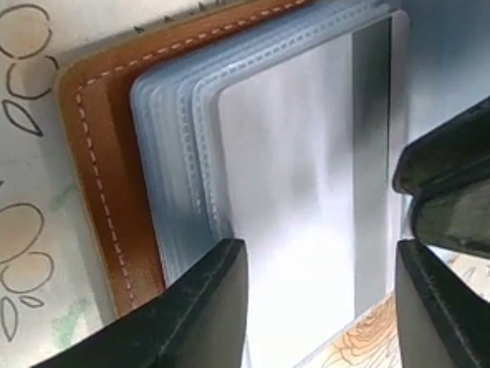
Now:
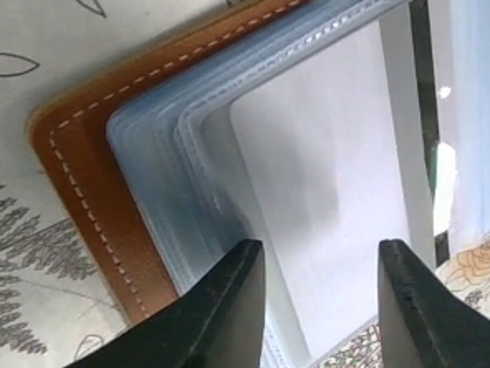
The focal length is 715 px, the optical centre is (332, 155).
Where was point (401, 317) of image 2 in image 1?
on the gripper
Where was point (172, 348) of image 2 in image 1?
on the gripper
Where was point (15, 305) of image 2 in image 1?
out of view
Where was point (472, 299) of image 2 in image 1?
out of view
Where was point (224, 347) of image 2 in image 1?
on the gripper
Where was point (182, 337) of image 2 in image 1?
on the gripper
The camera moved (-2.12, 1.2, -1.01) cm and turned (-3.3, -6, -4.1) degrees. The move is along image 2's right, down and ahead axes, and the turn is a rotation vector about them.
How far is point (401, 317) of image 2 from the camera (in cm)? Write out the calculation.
Same point in image 1: it moves with the camera, so can't triangulate
Depth ≈ 10.5 cm
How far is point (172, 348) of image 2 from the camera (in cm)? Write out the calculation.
Same point in image 1: it moves with the camera, so can't triangulate
Depth ≈ 8.5 cm
